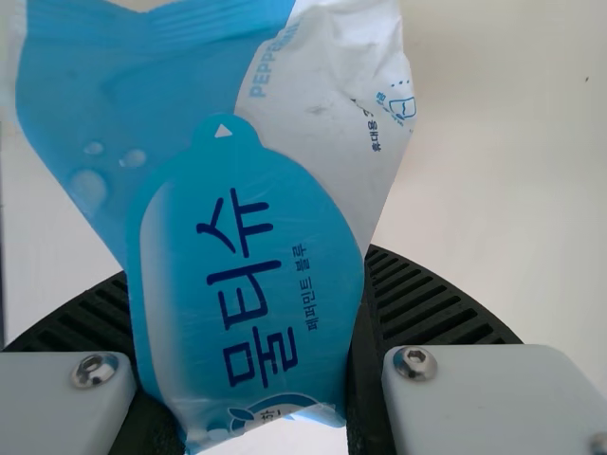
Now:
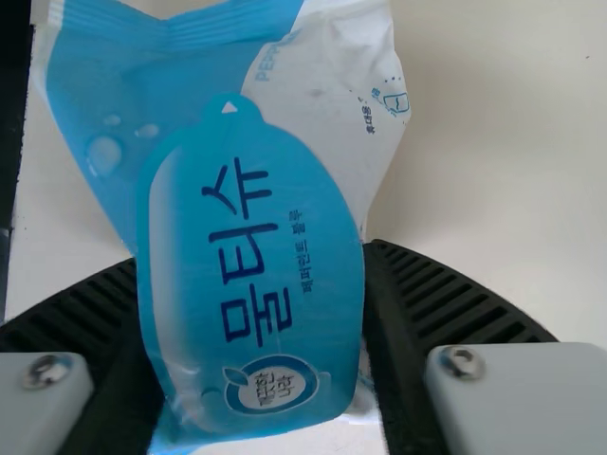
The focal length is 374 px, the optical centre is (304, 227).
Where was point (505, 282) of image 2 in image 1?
[436, 139]
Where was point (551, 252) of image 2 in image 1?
[472, 109]
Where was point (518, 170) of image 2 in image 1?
[433, 38]
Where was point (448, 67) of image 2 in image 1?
out of view
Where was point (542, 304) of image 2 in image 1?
[470, 156]
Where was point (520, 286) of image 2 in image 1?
[449, 142]
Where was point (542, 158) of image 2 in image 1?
[453, 26]
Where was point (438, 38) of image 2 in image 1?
out of view
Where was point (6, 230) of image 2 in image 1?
out of view
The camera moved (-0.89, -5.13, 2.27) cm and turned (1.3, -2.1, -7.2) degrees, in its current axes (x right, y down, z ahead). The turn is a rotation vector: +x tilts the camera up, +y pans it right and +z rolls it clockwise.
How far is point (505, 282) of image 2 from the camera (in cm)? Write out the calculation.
In image 1: (436, 139)
Lens distortion: small
Without the rotation = (436, 139) rotated by (-1.3, 2.1, 7.2) degrees = (461, 165)
Parallax in y = 165 - 282 = -117 px
Pixels from centre = 165 - 227 = -62 px
Depth = (focal length * move down - pixels from centre * move ahead) / parallax = (374 * (-5.13) - (-62) * 2.27) / (-117) = (-1918.62 - (-140.74)) / (-117) = -1777.88 / (-117) = 15.2 cm
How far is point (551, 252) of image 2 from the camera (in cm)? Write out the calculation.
In image 1: (472, 109)
Lens distortion: small
Without the rotation = (472, 109) rotated by (-1.3, 2.1, 7.2) degrees = (501, 139)
Parallax in y = 139 - 252 = -113 px
Pixels from centre = 139 - 227 = -88 px
Depth = (focal length * move down - pixels from centre * move ahead) / parallax = (374 * (-5.13) - (-88) * 2.27) / (-113) = (-1918.62 - (-199.76)) / (-113) = -1718.86 / (-113) = 15.2 cm
